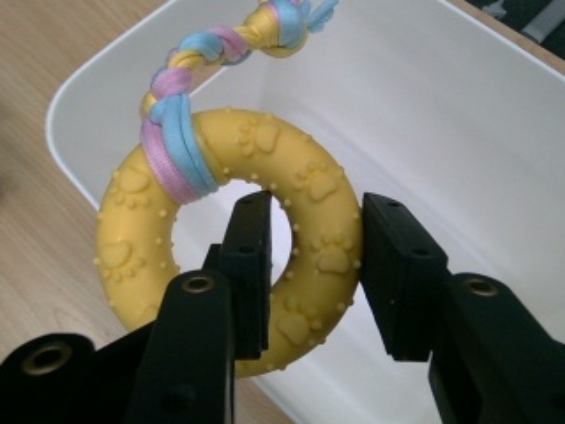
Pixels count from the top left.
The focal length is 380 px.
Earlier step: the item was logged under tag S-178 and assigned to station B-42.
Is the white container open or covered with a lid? Open, with no lid
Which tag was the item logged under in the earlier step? The item was logged under tag S-178.
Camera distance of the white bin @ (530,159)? 21.1 cm
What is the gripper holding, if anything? A yellow ring toy with a braided rope
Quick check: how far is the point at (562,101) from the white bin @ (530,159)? 4.1 cm
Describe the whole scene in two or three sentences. A black two-fingered gripper holds a yellow ring decorated with raised paw prints and small bumps. A pink, blue and yellow braided cord is looped around the ring. Beneath it is a white container on a light wood-look surface.
